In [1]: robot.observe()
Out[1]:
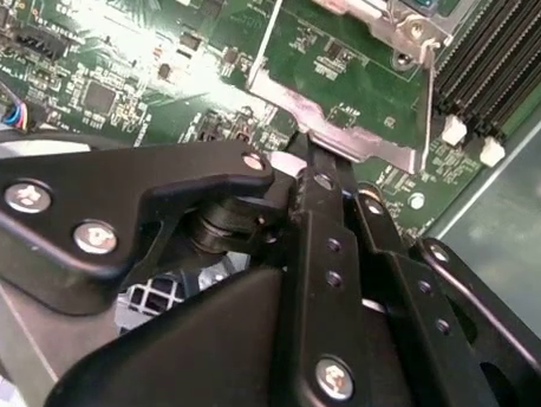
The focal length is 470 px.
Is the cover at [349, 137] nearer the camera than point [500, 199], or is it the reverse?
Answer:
cover at [349, 137]
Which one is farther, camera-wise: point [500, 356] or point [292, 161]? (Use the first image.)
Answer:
point [292, 161]
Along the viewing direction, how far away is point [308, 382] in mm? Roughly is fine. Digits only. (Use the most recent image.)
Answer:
61
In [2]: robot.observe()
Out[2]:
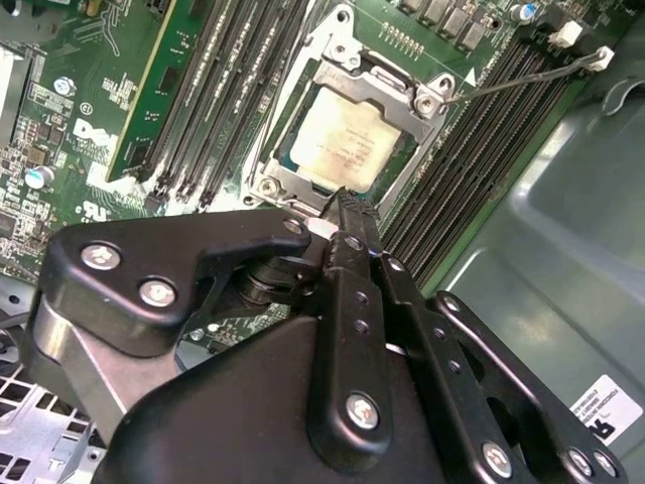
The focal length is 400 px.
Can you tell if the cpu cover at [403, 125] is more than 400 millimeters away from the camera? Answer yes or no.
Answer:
No
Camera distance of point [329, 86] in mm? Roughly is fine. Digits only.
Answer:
177
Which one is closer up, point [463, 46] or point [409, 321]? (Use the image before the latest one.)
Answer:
point [409, 321]
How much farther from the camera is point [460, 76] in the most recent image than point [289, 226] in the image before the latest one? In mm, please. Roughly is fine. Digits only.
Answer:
82
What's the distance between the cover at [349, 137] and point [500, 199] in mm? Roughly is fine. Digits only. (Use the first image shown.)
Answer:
91
